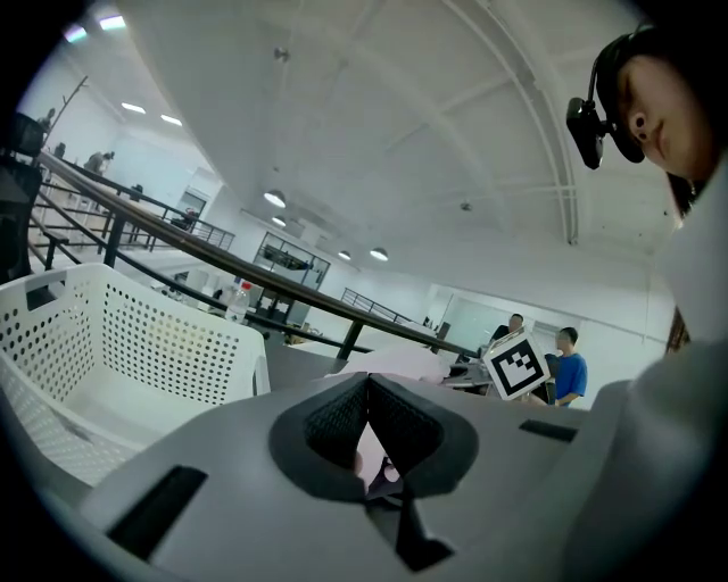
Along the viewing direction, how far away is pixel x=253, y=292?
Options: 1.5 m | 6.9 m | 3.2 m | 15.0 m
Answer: 6.9 m
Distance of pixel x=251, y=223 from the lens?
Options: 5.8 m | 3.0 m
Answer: 5.8 m
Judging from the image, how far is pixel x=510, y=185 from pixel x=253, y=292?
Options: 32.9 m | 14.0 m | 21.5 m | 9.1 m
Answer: 9.1 m
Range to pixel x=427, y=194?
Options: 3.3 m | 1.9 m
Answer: 3.3 m
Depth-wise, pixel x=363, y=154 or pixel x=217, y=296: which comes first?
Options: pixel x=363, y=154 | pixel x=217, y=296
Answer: pixel x=363, y=154
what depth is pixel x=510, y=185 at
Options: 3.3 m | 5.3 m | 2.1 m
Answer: 2.1 m
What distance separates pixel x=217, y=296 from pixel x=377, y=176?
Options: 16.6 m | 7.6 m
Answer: 7.6 m
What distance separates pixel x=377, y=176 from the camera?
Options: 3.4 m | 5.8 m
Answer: 3.4 m
